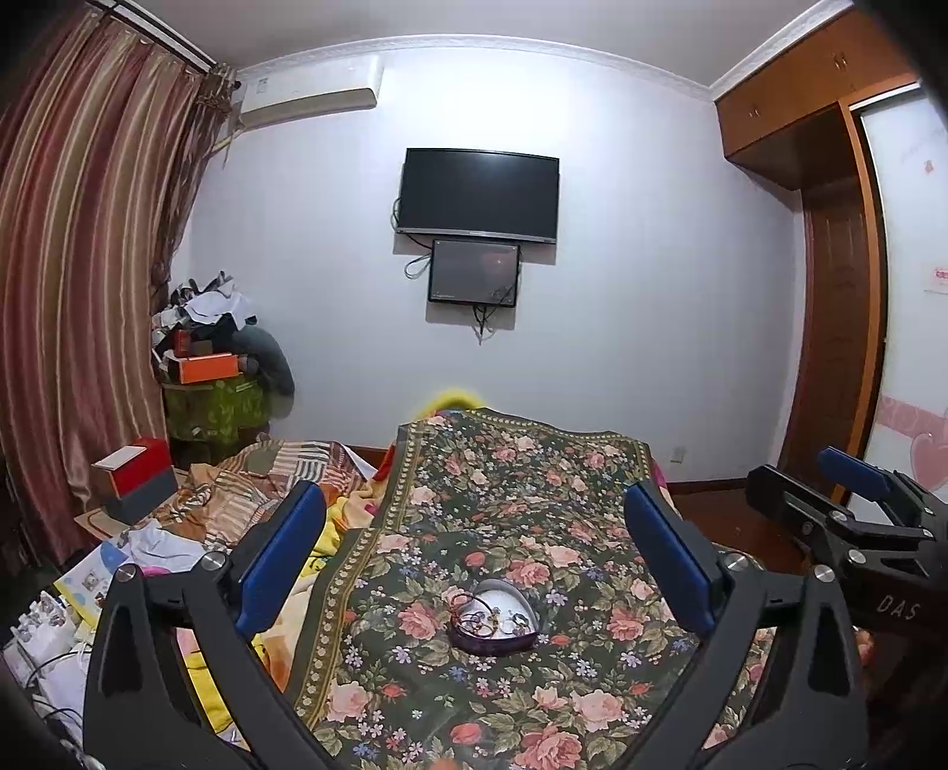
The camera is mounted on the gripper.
**What translation vector, in inches, points from the camera to the smaller dark screen? Axes: x right, y down, z forward.**
(-0.3, -19.3, 61.8)

**In the camera's frame, with x right, y down, z forward, what is the (x, y, z) position of the black flat television in inches?**
(0.4, -33.3, 59.6)

